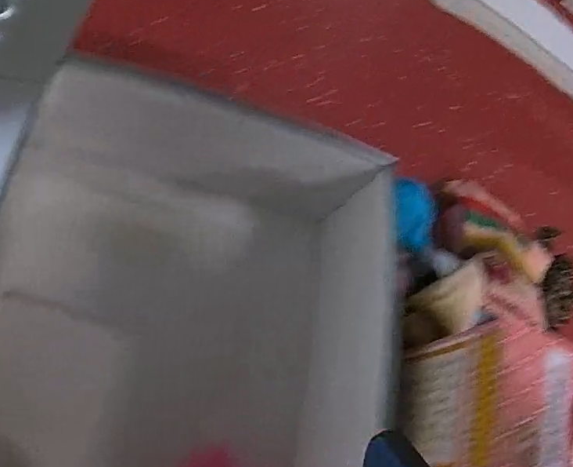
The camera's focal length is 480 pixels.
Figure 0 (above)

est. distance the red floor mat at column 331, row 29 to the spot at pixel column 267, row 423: 38 cm.
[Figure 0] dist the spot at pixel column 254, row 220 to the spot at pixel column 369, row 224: 9 cm.
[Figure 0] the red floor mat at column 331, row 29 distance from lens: 47 cm.
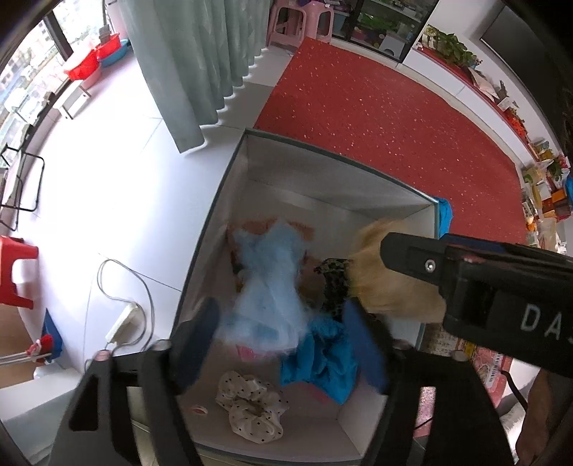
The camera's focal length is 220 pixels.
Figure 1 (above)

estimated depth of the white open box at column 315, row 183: 23 cm.
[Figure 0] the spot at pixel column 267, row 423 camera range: 28 cm.
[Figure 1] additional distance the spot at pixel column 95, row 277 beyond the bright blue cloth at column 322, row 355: 53 cm.
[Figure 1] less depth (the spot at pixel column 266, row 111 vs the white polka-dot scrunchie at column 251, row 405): The white polka-dot scrunchie at column 251, row 405.
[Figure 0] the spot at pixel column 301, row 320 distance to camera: 32 cm.
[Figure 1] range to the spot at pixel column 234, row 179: 19 cm.
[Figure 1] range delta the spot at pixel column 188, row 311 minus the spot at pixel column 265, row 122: -13 cm.
